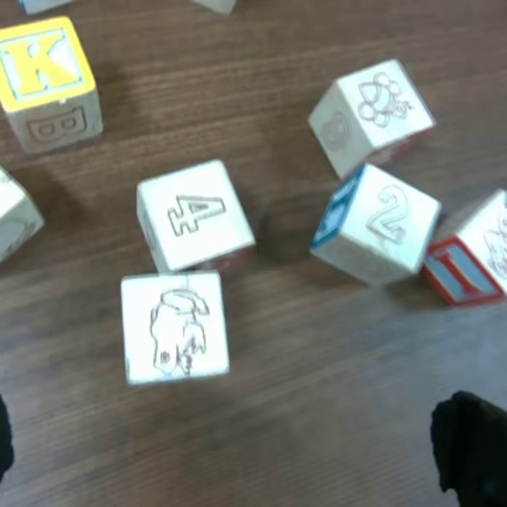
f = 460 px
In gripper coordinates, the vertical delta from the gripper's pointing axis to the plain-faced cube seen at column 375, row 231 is 11 mm up.
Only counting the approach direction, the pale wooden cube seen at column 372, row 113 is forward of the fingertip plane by 102 mm.
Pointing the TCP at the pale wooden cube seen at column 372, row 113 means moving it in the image up.
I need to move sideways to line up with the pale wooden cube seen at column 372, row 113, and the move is 53 mm right.
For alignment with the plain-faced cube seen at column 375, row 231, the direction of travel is right.
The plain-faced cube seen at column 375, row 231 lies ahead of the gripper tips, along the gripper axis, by 73 mm.
